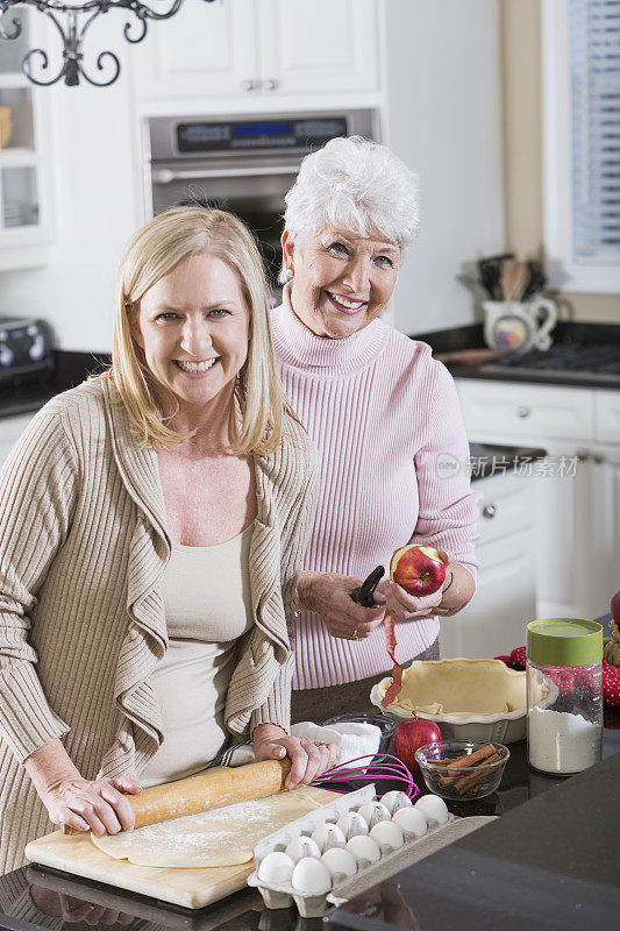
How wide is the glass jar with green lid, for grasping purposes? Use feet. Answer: 0.3ft
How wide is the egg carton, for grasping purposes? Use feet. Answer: 0.3ft
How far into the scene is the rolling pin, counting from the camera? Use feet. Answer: 7.9ft
